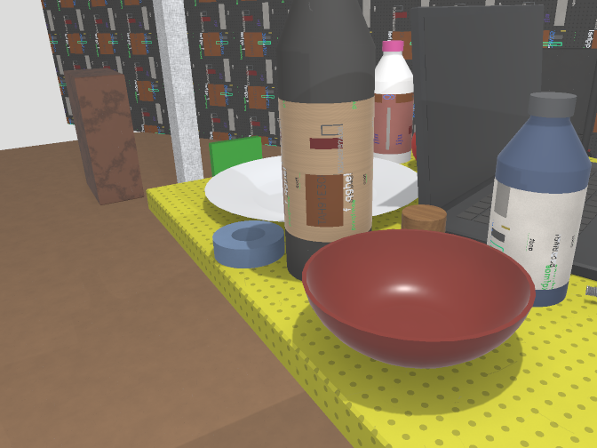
Q1. distance camera the surface at (480, 164)
[millimetres] Tell me briefly.
A1. Its depth is about 578 millimetres.

Q2. How do the bowl at (417, 296) and the laptop at (485, 110) compare, which is closer to the camera? Tell me briefly.
A2. The bowl is closer to the camera.

Q3. Which has the larger distance to the camera, the surface at (386, 337) or the surface at (250, 139)? Tell me briefly.
A3. The surface at (250, 139), I'd say.

Q4. From the camera, how far is the surface at (422, 41) (millimetres)? Tell me briefly.
A4. Looks like 451 millimetres.

Q5. Report the depth value at the surface at (73, 349). [millimetres] Tell me briefly.
A5. Roughly 1675 millimetres from the viewpoint.

Q6. How far is the surface at (433, 208) from me, looking through this camera (millimetres)? Tell me briefly.
A6. Its depth is about 459 millimetres.

Q7. What is the direct line distance between the laptop at (485, 110) and the surface at (73, 349) (millimetres)? Tell me briefly.
A7. That's roughly 1556 millimetres.

